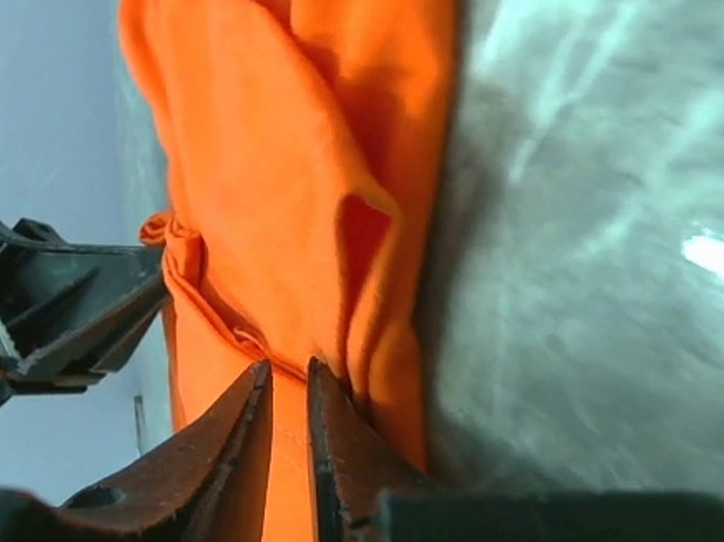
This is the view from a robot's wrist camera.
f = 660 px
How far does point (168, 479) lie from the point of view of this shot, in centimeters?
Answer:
7.9 centimeters
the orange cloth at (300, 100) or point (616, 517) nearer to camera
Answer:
point (616, 517)
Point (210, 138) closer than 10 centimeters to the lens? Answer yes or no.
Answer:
no
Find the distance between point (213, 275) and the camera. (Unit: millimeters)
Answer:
207 millimeters
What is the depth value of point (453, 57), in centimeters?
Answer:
9.6 centimeters
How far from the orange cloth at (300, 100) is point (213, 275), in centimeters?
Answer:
10.5 centimeters
